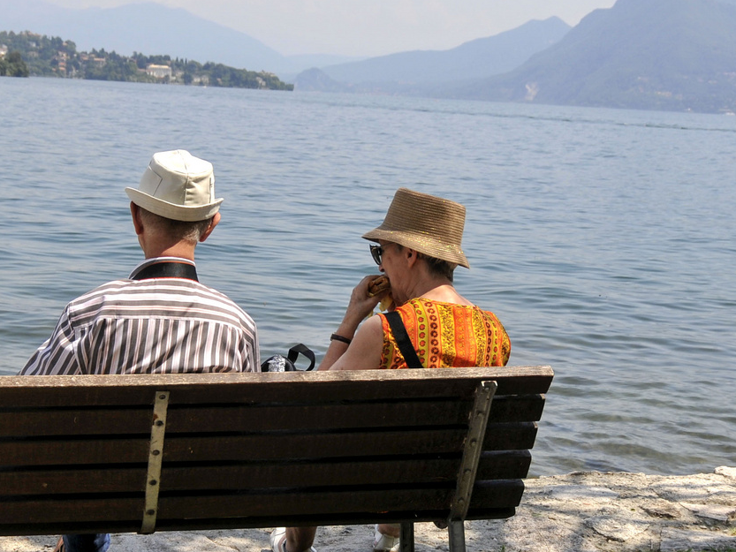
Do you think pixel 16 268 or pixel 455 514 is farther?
pixel 16 268

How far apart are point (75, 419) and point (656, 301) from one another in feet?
43.7

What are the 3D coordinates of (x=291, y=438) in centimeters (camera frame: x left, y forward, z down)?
(23, 311, 49)

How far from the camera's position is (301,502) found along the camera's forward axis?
323 cm

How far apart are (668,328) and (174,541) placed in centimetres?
1009

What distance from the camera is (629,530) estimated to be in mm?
5032

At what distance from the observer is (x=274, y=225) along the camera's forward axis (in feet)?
68.0

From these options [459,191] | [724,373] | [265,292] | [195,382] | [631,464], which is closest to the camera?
[195,382]

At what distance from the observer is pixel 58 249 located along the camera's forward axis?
1614 centimetres

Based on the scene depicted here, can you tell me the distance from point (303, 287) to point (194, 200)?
1089cm

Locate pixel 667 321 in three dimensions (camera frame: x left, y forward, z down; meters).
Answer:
(-3.91, 13.78, 0.61)

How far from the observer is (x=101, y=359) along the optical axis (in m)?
3.30

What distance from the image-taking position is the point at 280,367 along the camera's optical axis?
3905 mm

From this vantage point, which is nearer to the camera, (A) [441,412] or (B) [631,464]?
(A) [441,412]

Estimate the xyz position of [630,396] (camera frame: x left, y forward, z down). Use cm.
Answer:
(-245, 983, 113)

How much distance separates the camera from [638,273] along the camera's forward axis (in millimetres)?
17894

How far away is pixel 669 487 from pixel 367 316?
10.4ft

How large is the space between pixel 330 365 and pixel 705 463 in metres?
4.98

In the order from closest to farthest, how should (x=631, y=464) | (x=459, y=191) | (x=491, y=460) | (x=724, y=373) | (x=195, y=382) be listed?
(x=195, y=382), (x=491, y=460), (x=631, y=464), (x=724, y=373), (x=459, y=191)

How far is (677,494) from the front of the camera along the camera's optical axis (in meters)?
6.42

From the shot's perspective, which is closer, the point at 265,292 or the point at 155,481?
the point at 155,481

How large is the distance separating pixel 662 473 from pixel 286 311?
19.9 ft

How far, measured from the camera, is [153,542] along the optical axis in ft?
14.2
